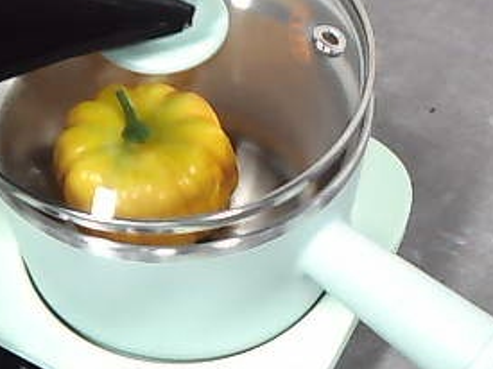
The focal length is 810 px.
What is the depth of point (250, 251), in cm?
28.5
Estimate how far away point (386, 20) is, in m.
0.552
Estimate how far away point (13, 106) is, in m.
0.332
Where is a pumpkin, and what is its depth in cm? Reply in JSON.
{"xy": [147, 154], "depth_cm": 34.6}
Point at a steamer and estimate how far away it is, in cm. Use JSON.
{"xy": [194, 298], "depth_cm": 30.2}
